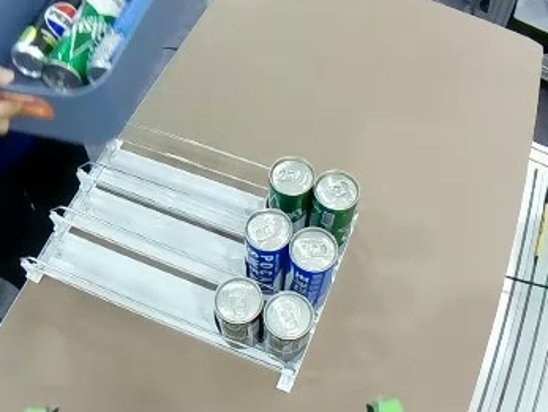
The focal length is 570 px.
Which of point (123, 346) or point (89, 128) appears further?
point (123, 346)

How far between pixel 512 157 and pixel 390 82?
0.739ft

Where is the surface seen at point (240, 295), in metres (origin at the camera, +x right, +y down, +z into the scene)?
(-0.034, 0.093, 0.583)

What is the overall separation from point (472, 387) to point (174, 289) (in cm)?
40.0

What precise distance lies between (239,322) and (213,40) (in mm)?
537

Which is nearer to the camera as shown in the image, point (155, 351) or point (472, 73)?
point (155, 351)

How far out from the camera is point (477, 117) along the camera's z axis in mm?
866

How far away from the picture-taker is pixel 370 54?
91.9 centimetres

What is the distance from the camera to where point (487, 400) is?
782mm

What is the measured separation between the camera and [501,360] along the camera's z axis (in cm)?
81.5

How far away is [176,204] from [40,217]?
399 millimetres

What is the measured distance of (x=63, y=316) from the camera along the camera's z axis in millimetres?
692

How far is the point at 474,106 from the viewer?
876mm

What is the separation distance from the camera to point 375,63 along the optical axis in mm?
910

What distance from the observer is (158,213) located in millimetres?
762

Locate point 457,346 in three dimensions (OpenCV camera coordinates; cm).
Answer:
(23.7, 17.6, 68.9)

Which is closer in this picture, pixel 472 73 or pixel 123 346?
pixel 123 346

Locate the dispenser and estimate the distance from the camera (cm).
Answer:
(146, 226), 75.3 cm
